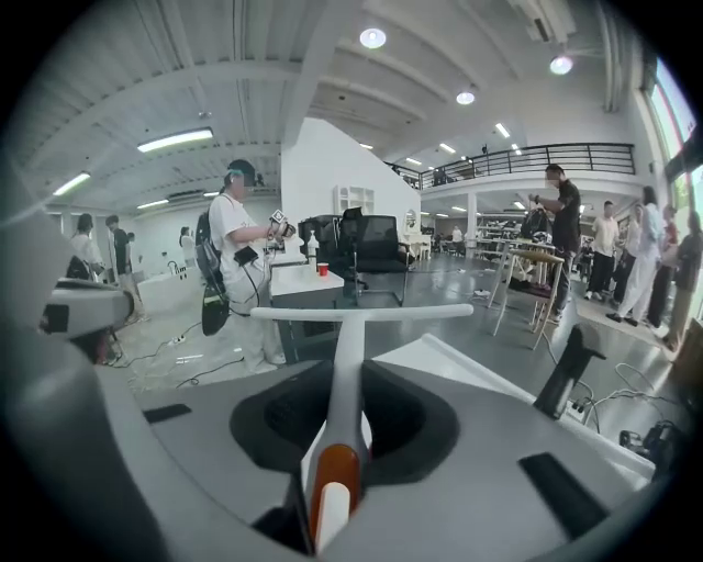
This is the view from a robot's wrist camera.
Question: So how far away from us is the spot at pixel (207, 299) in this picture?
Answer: around 34.1 in

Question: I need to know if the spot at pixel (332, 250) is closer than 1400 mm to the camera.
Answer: no

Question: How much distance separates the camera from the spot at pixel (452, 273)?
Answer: around 119.8 in

